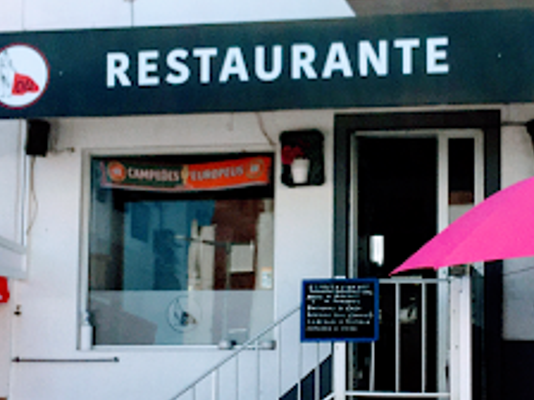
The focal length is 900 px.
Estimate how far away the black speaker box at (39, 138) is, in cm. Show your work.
Edges: (39, 119), (36, 156)
True size ≈ 33.5 cm
Size in pixels = √((39 - 36)² + (156 - 119)²) = 37 px
Distance = focal length × true size / size in pixels = 900 × 33.5 / 37 = 814.9 cm
